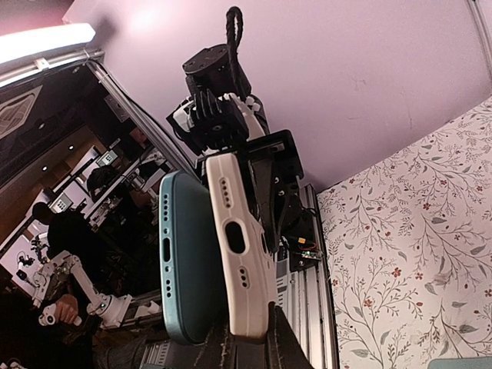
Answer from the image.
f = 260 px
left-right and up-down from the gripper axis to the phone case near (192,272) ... 2.0 centimetres left; 2.3 centimetres up
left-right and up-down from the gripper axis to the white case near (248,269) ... 0.1 centimetres left; 3.1 centimetres up
